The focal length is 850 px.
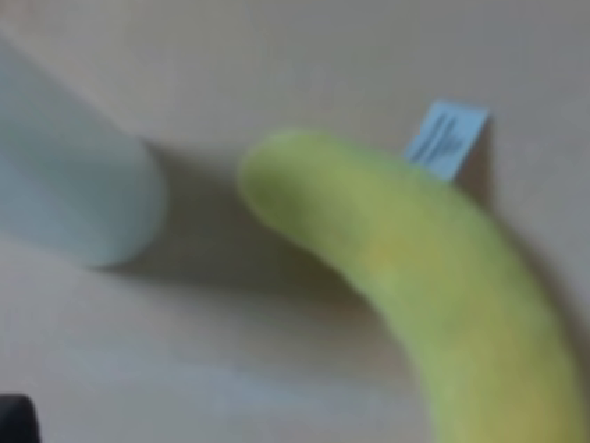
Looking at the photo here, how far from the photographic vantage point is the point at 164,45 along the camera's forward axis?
32.8 centimetres

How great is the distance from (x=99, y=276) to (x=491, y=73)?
161mm

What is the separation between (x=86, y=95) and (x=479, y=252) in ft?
0.541

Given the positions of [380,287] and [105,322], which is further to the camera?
[105,322]

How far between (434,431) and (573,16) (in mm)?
156

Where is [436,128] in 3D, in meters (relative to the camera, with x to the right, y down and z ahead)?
(0.051, -0.033, 0.303)

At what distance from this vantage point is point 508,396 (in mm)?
240

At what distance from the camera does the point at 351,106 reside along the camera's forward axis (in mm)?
311

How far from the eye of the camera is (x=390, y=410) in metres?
0.290

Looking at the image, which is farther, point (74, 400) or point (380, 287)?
point (74, 400)

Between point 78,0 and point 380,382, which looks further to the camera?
point 78,0

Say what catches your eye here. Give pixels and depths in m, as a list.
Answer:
- small white tag (445, 138): 0.302 m

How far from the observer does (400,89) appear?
1.015 feet

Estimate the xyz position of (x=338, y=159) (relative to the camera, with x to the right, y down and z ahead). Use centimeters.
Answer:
(1.4, -2.0, 27.0)

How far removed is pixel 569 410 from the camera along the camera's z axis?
0.250m

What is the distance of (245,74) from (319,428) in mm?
132

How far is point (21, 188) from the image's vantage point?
8.94 inches

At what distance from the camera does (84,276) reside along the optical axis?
31.7 cm
